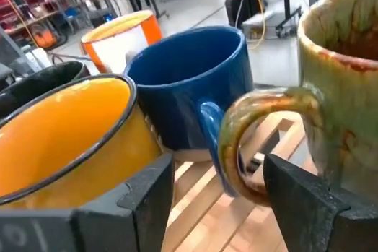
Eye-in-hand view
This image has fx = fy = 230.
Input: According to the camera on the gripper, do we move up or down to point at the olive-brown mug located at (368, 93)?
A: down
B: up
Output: B
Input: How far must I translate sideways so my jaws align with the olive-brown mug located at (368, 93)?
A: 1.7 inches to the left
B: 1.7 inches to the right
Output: B
